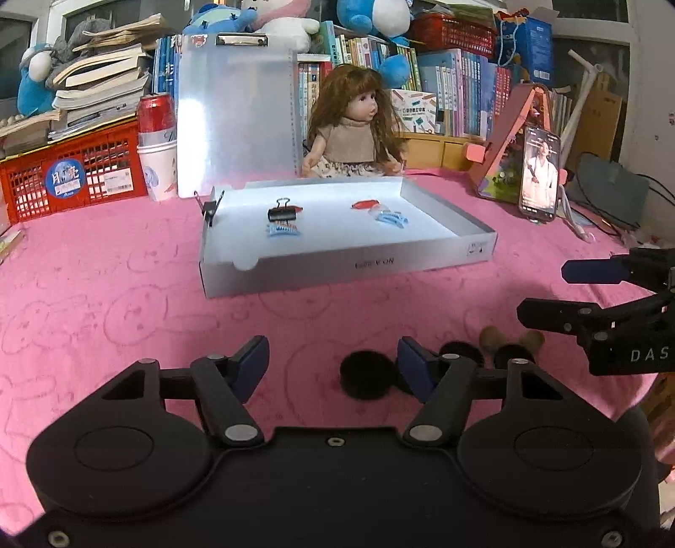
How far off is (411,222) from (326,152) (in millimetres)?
241

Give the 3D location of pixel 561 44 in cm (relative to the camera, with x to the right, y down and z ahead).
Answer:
(70.0, -68.2, 59.4)

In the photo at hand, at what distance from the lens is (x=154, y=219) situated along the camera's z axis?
0.395 meters

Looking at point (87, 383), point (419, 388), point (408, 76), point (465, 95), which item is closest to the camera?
point (419, 388)

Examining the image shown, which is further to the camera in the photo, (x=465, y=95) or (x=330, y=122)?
(x=465, y=95)

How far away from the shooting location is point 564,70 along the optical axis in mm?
618

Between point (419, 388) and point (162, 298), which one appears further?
point (162, 298)

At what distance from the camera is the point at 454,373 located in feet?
0.282

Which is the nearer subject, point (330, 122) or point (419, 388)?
point (419, 388)

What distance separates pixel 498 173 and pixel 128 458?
630 mm

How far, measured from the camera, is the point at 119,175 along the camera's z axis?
1.539 ft

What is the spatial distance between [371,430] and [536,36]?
0.996 m

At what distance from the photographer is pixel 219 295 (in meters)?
0.248

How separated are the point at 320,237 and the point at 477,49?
697 millimetres

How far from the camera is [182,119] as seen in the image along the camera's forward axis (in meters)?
0.448

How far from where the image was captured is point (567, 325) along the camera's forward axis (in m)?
0.141

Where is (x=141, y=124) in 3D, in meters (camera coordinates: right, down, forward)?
(-0.310, -0.225, 0.398)

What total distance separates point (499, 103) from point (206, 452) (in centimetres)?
92.5

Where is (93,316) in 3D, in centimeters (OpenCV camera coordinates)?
(-21.1, 4.5, 21.2)

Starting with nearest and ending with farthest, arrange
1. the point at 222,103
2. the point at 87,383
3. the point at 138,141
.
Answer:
1. the point at 87,383
2. the point at 138,141
3. the point at 222,103

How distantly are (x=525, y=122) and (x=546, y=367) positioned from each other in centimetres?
47.6

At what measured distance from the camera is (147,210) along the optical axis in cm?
43.1

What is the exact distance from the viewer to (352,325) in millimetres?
233
